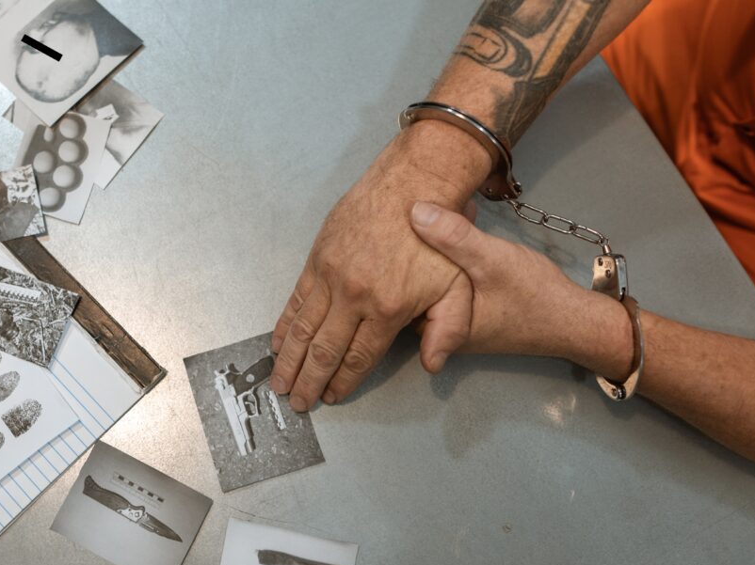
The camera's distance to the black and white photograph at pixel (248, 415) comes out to 47 centimeters.
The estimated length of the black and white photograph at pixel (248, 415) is 9 centimeters.
